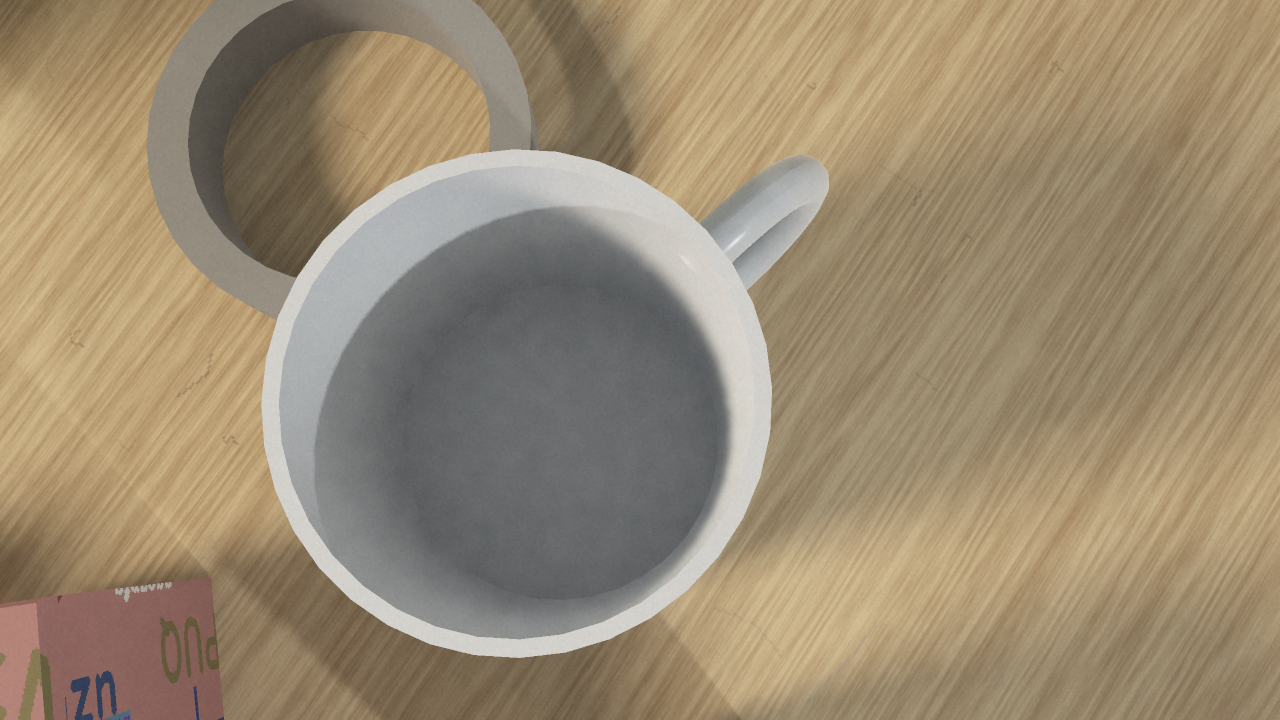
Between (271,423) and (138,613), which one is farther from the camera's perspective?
(138,613)

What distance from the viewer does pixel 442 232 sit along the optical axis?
0.763 feet

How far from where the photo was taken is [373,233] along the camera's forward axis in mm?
210

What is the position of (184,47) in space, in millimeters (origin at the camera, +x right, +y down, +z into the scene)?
(-116, -79, 295)

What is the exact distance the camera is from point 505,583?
295 mm

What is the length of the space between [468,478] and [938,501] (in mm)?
122

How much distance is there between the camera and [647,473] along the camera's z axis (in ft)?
0.980

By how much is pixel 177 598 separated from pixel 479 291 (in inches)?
4.04

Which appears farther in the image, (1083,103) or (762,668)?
(1083,103)

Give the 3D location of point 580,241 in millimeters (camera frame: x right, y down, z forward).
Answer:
(-13, -26, 256)

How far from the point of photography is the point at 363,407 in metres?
0.257

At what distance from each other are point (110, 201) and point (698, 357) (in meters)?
0.165

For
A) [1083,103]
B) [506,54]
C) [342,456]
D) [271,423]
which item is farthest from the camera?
[1083,103]

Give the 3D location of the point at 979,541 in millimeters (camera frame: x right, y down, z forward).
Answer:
(88, 47, 300)

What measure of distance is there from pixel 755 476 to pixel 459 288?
109mm

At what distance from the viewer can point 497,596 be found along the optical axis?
27.4cm

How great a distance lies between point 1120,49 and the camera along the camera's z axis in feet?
1.044

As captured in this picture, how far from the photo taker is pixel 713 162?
12.38 inches

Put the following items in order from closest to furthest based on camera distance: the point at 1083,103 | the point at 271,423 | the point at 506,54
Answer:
the point at 271,423 → the point at 506,54 → the point at 1083,103

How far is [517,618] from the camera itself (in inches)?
9.15

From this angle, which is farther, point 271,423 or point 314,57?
point 314,57

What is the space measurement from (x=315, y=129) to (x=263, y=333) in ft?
0.189

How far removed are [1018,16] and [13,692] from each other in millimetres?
290
